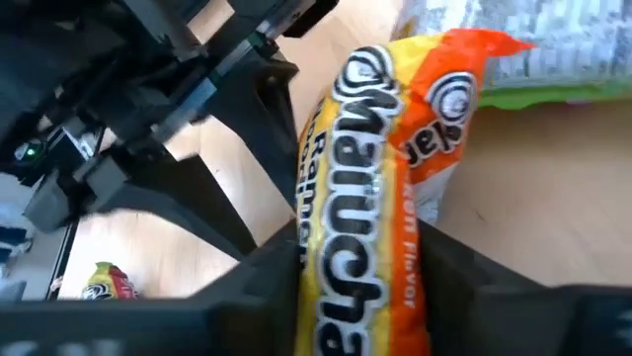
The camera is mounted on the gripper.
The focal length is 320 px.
In this photo, of point (170,162) and point (594,59), the one closer to the camera is point (594,59).
The depth of point (470,325) is 2.3 in.
When point (296,88) and point (62,205) are compared by distance to the camera, the closer is point (62,205).
From where the picture was taken, point (108,205) is about 5.8 in away.
In this image, the depth of point (489,227) is roughly 4.6 in.
Straight-line distance, point (489,227) to point (108,205): 6.4 in.
As the crow flies, point (594,59) to point (296,88) is 6.6 in.
